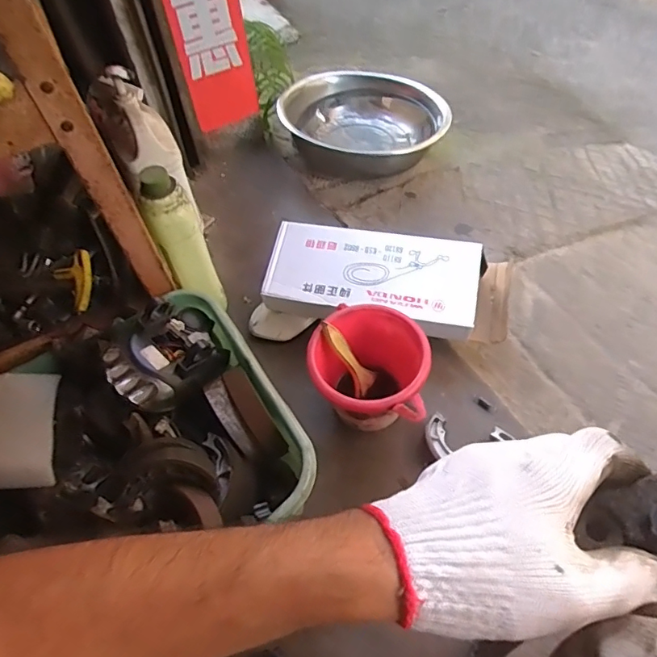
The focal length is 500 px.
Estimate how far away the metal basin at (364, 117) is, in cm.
110.2
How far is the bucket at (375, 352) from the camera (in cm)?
66.7
